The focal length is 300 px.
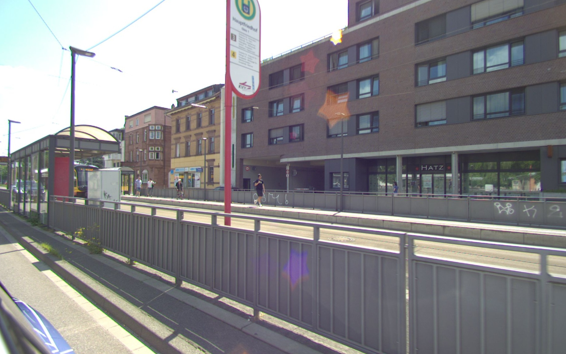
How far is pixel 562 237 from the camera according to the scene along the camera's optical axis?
7.68 m

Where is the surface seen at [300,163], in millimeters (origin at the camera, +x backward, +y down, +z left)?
(-34509, -1479, -2014)

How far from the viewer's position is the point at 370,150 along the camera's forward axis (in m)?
24.0

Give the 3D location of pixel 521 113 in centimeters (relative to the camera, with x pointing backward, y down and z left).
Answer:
(-1785, -362, -1412)

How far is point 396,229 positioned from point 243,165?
27094 millimetres

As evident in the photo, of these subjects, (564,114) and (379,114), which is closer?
(564,114)

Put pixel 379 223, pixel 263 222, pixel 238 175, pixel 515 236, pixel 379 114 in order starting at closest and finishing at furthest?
1. pixel 515 236
2. pixel 379 223
3. pixel 263 222
4. pixel 379 114
5. pixel 238 175

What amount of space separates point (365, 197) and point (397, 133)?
10.7m

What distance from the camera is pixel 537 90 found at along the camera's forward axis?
17506mm

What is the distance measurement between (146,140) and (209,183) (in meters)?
21.3

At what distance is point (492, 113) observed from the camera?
18.8 m

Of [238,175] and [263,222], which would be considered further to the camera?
[238,175]

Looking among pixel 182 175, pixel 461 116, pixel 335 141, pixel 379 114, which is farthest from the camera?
pixel 182 175

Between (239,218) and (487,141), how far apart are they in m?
16.1

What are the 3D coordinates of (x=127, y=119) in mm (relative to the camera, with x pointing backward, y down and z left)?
(-59690, -11195, 31028)

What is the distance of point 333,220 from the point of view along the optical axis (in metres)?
12.3

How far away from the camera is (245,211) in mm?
16183

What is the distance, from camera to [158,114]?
5193 cm

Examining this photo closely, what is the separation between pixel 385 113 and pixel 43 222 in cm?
2169

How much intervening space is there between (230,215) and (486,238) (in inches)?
417

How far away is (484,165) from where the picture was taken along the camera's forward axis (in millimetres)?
20610

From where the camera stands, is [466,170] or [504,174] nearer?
[504,174]

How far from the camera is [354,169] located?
2508 cm
